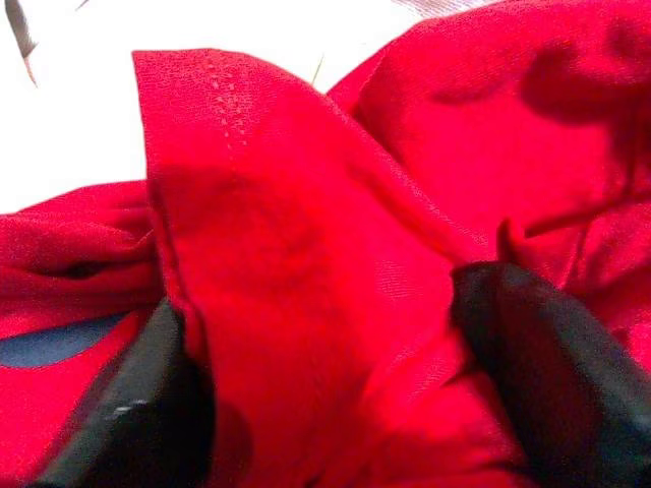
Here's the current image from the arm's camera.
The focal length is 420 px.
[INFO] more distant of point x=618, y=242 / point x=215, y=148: Point x=618, y=242.
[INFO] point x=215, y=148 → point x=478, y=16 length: 0.055 metres.
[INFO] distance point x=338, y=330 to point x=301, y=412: 0.014 metres.
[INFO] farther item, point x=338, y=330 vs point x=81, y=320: Point x=81, y=320.
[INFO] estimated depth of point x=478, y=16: 0.076 metres.
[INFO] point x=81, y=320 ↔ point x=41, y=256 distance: 0.016 metres.
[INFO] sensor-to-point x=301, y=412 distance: 0.065 metres.
